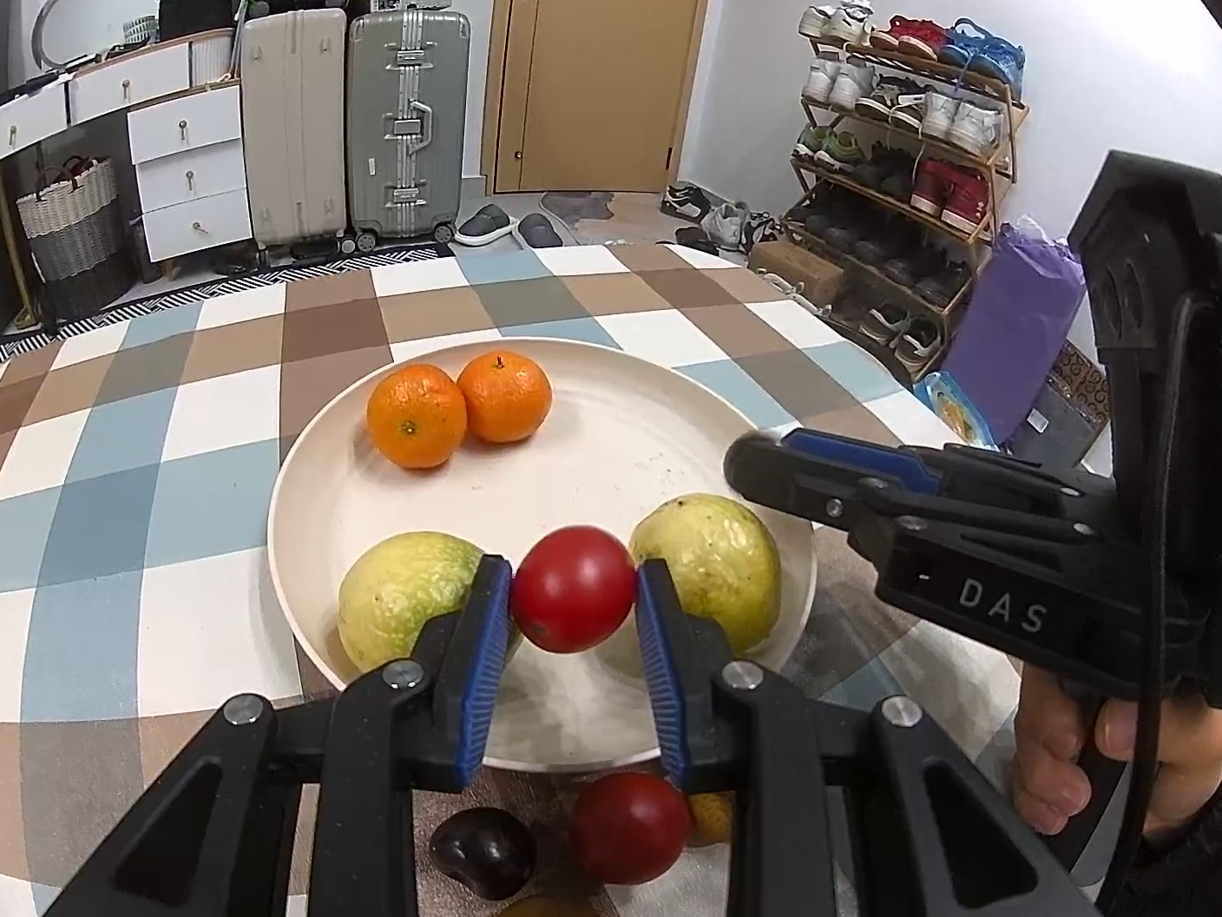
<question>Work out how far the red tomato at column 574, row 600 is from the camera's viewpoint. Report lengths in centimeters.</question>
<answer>Approximately 11.7 centimeters.</answer>
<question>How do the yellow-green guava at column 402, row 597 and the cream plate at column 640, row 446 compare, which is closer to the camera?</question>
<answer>The yellow-green guava.</answer>
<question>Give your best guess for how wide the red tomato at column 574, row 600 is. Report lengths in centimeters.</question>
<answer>Approximately 3.2 centimeters.</answer>
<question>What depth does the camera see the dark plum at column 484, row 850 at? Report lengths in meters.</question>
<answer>Approximately 0.120 meters.</answer>
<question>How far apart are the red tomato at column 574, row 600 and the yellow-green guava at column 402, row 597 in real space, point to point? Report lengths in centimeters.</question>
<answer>Approximately 6.2 centimeters.</answer>
